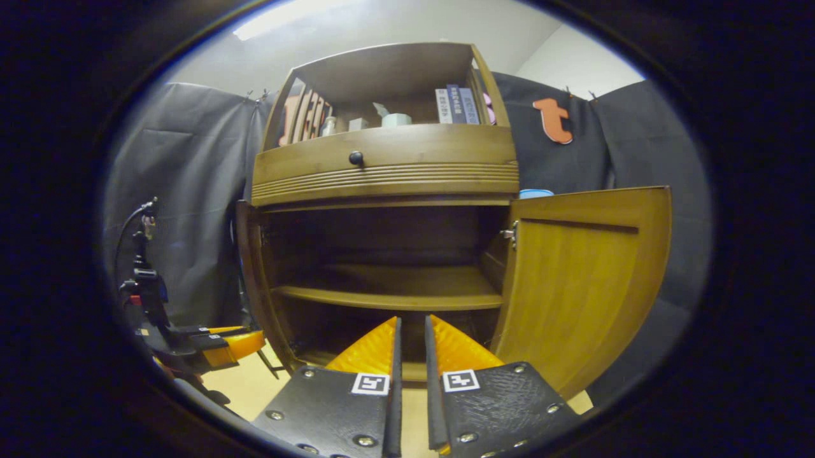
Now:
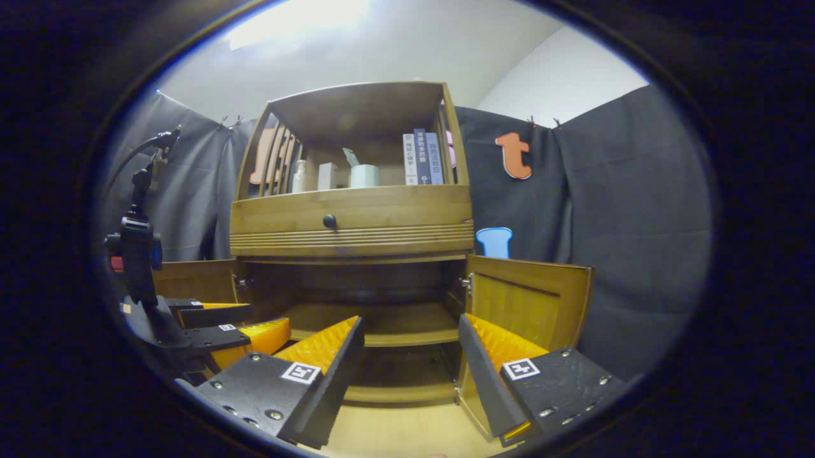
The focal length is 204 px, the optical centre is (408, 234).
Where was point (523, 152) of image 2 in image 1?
[562, 118]
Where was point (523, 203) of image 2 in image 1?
[565, 167]
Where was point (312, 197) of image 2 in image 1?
[338, 138]
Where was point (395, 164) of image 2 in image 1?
[430, 119]
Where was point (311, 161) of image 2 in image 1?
[340, 119]
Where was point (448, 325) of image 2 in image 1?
[482, 290]
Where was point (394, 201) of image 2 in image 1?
[427, 138]
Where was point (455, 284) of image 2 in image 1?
[494, 241]
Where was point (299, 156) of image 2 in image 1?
[328, 117]
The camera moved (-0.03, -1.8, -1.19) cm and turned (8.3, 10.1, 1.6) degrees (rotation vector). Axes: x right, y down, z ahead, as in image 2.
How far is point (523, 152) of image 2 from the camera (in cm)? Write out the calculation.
In image 1: (562, 118)
Lens distortion: too large to triangulate
Depth by eye ~ 22.8 cm
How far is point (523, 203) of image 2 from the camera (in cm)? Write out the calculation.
In image 1: (565, 167)
Lens distortion: too large to triangulate
Depth by eye ~ 21.1 cm
